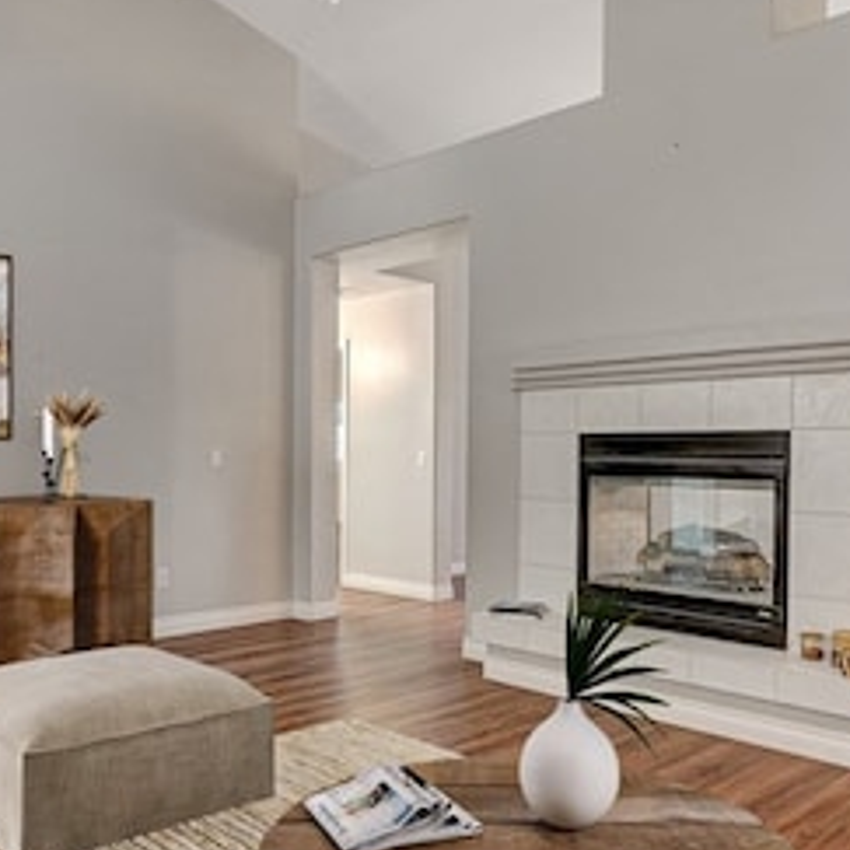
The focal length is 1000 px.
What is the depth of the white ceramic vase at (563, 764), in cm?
196.7
